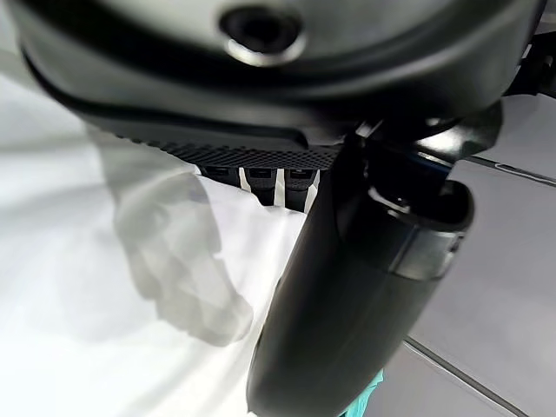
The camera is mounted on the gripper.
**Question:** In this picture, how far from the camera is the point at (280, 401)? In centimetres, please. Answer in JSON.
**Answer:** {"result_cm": 7.9}

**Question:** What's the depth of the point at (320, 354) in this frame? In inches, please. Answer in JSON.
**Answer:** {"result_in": 2.7}

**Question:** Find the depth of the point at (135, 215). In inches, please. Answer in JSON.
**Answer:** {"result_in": 5.0}

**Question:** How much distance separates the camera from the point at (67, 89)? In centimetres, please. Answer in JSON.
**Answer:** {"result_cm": 5.6}

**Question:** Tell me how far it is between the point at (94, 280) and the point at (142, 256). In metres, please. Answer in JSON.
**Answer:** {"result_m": 0.021}

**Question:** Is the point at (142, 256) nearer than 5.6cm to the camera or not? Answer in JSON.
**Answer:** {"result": false}

